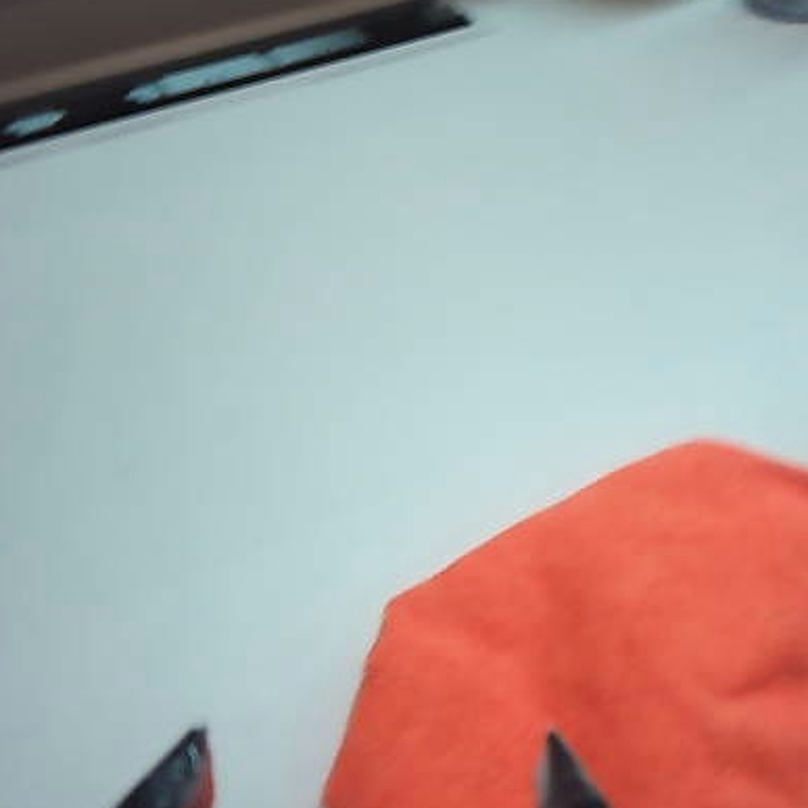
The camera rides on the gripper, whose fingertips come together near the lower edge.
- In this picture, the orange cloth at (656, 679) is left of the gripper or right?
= right
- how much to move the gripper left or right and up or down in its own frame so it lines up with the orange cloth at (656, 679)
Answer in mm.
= 66 to the right and 138 down
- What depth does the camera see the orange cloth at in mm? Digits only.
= 289
